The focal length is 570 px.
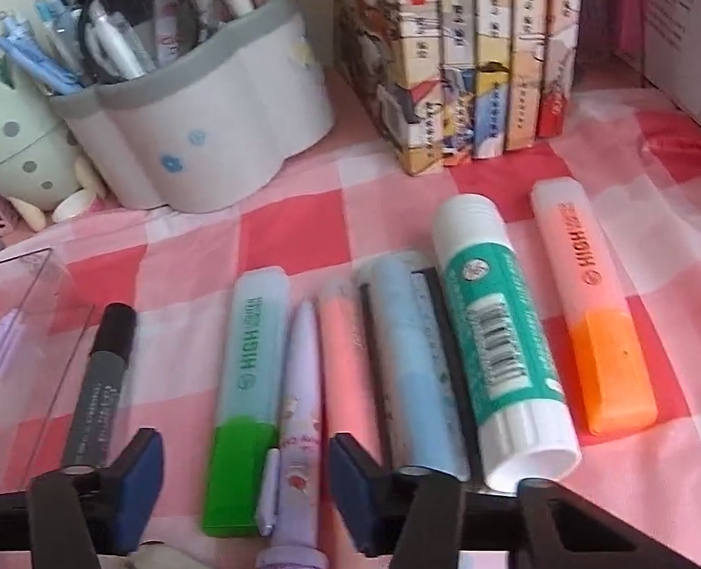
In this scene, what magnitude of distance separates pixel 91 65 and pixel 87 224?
0.108 m

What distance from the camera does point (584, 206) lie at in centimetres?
22.4

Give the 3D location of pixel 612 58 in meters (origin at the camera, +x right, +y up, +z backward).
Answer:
(0.165, 0.137, -0.303)

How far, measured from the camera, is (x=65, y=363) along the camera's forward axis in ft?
0.828

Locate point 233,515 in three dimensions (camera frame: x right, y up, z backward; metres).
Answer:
(-0.036, -0.074, -0.169)

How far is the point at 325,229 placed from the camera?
0.272 meters

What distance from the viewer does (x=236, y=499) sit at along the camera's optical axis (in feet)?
0.563

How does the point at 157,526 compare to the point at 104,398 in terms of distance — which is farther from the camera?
the point at 104,398

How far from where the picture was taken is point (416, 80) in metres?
0.245

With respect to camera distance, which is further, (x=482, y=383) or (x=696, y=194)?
(x=696, y=194)

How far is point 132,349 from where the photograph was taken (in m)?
0.248

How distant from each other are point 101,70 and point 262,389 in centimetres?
18.0

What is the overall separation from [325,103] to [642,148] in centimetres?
17.6

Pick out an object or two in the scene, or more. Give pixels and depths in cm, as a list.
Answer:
- green highlighter (242, 402): 19.8 cm
- orange highlighter (600, 319): 18.4 cm
- pink pen (348, 364): 20.0 cm
- lilac pen (295, 410): 19.0 cm
- blue ruler-like case (417, 364): 19.1 cm
- glue stick (497, 334): 17.4 cm

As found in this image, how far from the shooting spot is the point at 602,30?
0.964 ft

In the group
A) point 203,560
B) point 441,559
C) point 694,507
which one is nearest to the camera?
point 441,559

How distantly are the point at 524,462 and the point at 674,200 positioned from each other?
0.473 ft

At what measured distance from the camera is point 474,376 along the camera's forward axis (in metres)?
0.173
